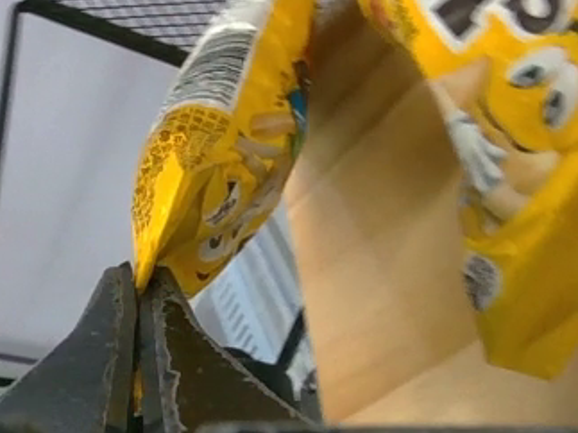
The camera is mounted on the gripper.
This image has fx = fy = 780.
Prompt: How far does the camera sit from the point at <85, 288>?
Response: 25.5 in

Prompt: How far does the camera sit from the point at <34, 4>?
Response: 8.5 in

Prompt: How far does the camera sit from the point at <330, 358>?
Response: 7.4 in

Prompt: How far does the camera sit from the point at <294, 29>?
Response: 6.9 in

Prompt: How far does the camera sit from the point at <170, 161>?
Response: 5.5 in

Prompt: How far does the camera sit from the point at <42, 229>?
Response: 23.6 in

